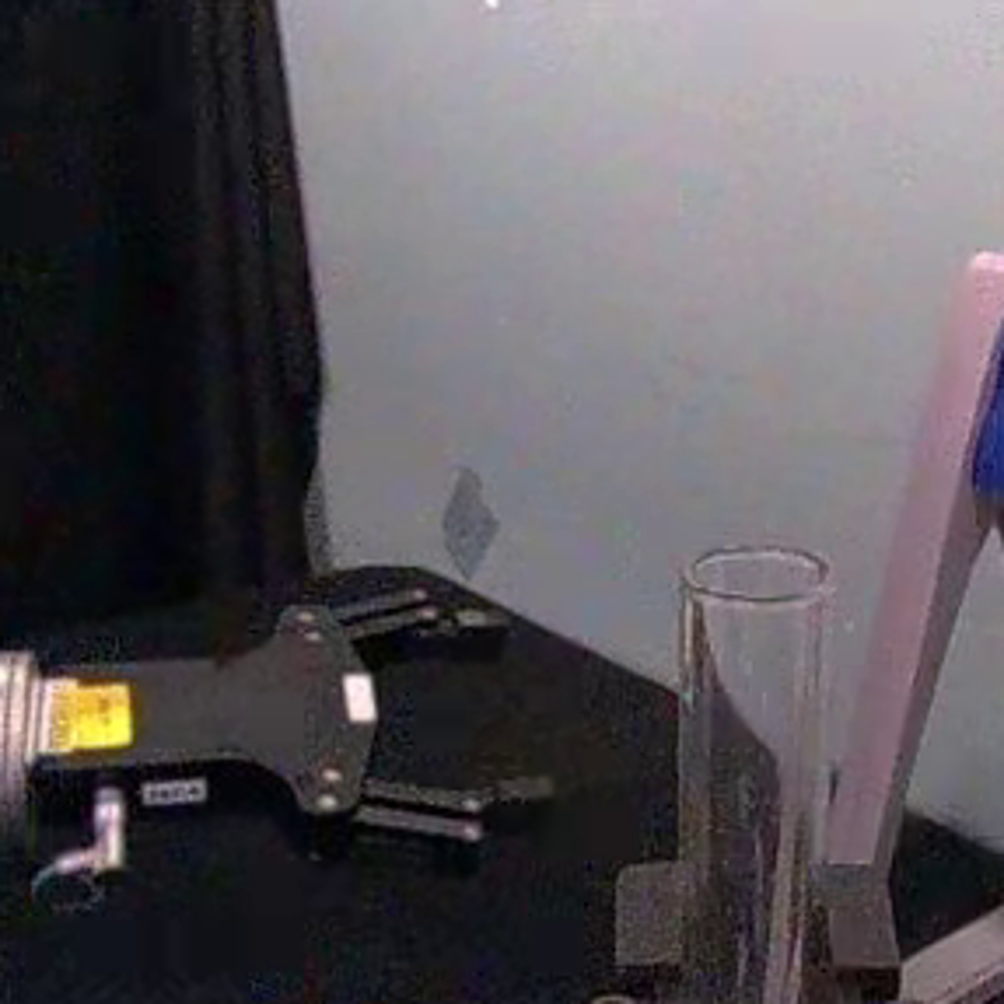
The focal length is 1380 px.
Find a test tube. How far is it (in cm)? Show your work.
Pixel: (753, 606)
Endpoints: (684, 864), (813, 867)
Size in the image = √((813 − 684)² + (867 − 864)²) = 129 px
Physical size ≈ 1.3 cm
Distance = focal length × physical size / size in the image = 1380 × 1.3 / 129 = 13.9 cm
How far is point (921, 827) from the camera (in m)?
0.629
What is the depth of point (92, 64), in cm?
95.3
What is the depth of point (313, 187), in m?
0.998
